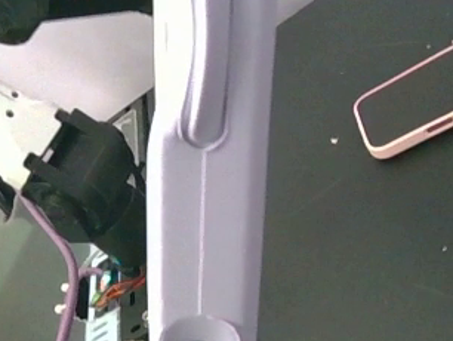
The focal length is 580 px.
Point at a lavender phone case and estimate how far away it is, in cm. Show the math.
Position in the image: (215, 223)
Opposite edges: (147, 202), (264, 207)
Apparent size = sqrt((264 - 147)^2 + (207 - 202)^2) = 117 px
Actual size ≈ 1.2 cm
Depth = focal length * actual size / apparent size = 580 * 1.2 / 117 = 5.9 cm
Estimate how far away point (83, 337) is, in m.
0.539
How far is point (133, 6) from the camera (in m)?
0.167
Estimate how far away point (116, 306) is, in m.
0.531
